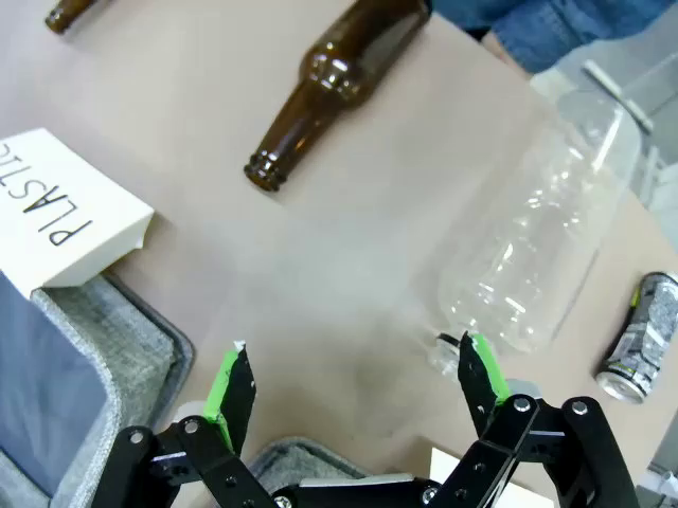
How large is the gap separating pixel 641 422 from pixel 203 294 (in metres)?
0.346

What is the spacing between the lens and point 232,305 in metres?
0.208

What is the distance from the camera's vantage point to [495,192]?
218mm

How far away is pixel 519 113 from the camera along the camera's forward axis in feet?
0.720

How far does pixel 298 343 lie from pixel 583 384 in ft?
0.645

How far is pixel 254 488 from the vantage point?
7.3 cm

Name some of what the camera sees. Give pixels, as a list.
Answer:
- clear plastic bottle (540, 243)

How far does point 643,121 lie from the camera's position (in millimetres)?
993

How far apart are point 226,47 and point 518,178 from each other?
0.652 feet

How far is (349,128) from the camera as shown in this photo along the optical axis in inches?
8.54

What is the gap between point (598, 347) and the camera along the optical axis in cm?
22.3

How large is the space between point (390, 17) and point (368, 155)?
0.086 metres

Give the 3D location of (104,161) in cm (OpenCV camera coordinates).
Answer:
(-14.1, -6.5, 20.6)

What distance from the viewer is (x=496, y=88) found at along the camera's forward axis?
219 millimetres

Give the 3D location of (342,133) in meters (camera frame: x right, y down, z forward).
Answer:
(0.006, -0.077, 0.217)
